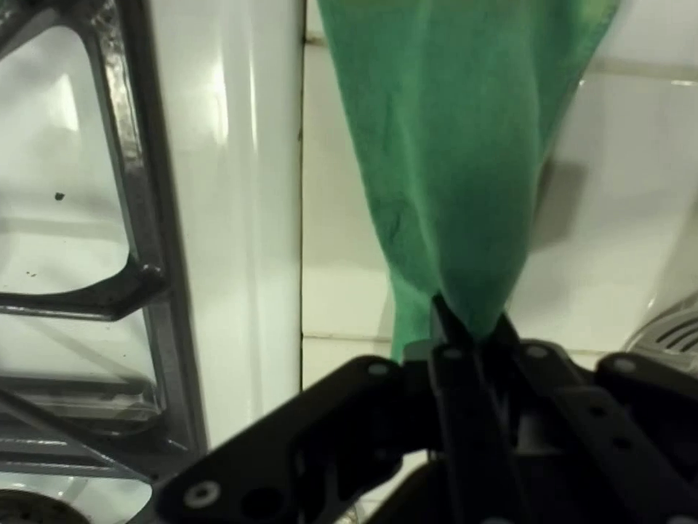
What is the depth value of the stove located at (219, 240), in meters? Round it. Somewhere near 0.20 meters.
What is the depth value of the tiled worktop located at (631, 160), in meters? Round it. Somewhere near 0.17 meters.
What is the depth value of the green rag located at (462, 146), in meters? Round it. Somewhere near 0.14 meters.
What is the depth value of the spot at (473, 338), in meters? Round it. Somewhere near 0.14 meters.
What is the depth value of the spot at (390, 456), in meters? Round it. Somewhere near 0.12 meters.
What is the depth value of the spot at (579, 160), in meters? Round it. Somewhere near 0.17 meters.
